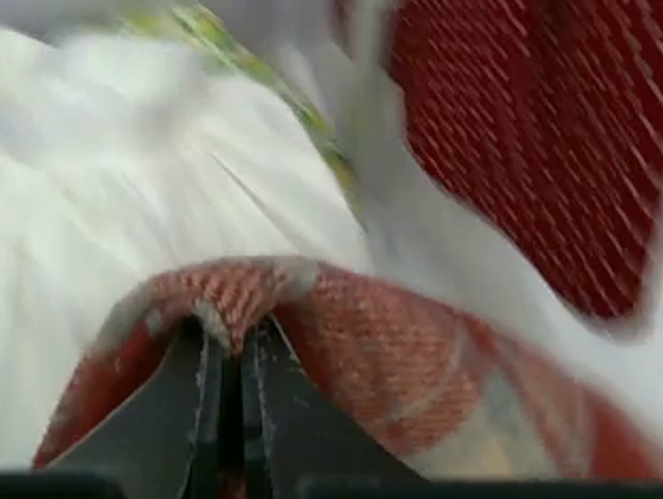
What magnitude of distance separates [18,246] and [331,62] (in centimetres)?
38.9

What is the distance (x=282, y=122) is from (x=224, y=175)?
54 mm

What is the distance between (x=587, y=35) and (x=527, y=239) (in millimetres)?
131

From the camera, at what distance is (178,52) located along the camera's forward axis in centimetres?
51.9

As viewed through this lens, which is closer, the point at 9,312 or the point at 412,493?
the point at 412,493

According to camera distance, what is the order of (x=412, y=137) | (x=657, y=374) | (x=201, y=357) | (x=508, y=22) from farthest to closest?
(x=657, y=374)
(x=412, y=137)
(x=508, y=22)
(x=201, y=357)

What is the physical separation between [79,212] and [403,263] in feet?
0.910

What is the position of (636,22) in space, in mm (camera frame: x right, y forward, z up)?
(140, 394, 106)

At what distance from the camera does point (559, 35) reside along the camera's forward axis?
1.398 ft

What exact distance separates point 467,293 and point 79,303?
0.305 m

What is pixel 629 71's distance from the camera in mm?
407

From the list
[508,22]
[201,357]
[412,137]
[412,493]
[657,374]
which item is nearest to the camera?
[412,493]

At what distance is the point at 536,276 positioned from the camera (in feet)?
2.147

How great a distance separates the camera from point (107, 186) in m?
0.475

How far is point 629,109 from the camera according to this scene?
0.416 meters

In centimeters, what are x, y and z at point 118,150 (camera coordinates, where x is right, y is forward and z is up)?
(-12.6, 47.9, 5.8)

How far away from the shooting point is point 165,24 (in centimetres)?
62.0

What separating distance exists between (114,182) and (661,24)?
297 mm

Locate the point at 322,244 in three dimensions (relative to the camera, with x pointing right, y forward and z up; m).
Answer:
(-0.006, 0.514, 0.004)

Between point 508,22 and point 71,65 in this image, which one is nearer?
point 508,22

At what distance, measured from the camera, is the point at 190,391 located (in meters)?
0.100

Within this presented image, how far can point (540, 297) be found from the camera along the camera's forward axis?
0.645 metres

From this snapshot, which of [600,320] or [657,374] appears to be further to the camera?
[657,374]
